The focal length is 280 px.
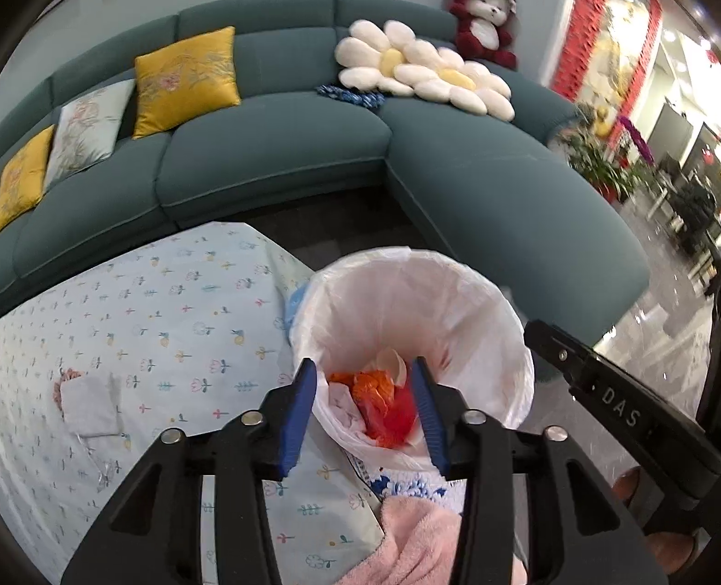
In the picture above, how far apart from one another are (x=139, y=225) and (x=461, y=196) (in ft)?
2.762

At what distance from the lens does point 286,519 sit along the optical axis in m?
0.185

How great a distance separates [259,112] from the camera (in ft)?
2.341

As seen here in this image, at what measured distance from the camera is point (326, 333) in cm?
34.5

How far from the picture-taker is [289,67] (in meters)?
0.860

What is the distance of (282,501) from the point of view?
0.639 feet

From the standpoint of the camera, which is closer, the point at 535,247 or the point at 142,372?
the point at 142,372

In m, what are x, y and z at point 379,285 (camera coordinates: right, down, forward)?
(0.024, -0.009, 0.370)

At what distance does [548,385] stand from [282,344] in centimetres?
85.8

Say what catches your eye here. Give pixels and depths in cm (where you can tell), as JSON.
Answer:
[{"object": "crumpled tissue", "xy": [90, 405]}, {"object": "daisy cushion", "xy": [426, 79], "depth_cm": 89.6}]

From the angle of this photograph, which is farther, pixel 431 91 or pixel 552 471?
pixel 431 91

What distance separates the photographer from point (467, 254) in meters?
0.554

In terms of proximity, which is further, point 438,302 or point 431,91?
point 431,91

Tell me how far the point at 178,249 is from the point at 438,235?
1.734 ft

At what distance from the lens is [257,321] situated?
0.298m

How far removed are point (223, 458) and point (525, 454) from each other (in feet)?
0.282

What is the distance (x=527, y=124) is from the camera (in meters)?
0.926

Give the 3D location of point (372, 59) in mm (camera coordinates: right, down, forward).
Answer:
(48, -992, 905)
